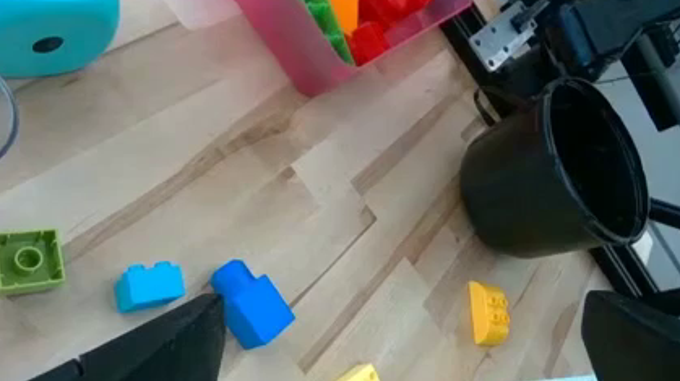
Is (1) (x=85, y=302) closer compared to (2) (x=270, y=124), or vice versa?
(1) (x=85, y=302)

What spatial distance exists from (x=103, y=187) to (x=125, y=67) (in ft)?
0.315

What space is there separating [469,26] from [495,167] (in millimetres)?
254

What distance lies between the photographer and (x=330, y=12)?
48.2 cm

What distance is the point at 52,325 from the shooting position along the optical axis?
306 mm

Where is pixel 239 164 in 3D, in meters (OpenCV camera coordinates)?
(-0.079, -0.020, 0.419)

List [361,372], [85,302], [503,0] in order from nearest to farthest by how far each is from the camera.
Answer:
1. [85,302]
2. [361,372]
3. [503,0]

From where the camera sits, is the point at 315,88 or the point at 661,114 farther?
the point at 661,114

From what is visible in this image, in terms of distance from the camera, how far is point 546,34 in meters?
0.611

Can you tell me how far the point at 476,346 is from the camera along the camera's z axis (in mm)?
503

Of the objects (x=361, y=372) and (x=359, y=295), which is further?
(x=359, y=295)

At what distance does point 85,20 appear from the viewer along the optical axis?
1.029ft

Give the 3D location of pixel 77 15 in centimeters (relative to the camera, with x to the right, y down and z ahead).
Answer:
(-14.8, -9.8, 30.7)

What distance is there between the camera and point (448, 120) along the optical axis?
1.981ft

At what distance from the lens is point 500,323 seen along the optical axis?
0.509 metres

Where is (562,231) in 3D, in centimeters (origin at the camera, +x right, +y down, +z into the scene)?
(20.7, 3.8, 47.7)

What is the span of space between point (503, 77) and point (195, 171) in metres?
0.426

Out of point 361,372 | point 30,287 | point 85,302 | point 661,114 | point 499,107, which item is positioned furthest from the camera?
point 661,114

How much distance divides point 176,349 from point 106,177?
30.3 cm

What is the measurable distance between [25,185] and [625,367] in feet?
1.112

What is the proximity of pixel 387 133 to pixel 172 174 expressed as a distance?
0.230m

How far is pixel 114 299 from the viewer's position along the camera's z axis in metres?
0.331

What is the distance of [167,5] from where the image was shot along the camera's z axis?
0.432 m
